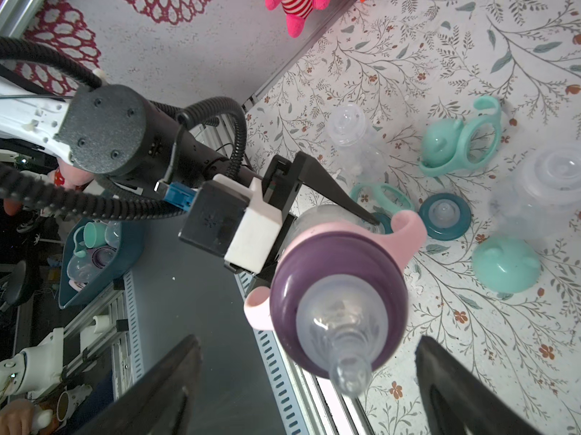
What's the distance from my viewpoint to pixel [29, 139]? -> 0.213 meters
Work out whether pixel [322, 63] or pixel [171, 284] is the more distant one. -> Pixel [171, 284]
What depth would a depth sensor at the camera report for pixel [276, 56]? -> 0.666 meters
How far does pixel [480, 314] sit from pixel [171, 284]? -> 0.637 meters
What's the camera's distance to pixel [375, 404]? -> 0.347 meters
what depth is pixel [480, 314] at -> 0.305 meters
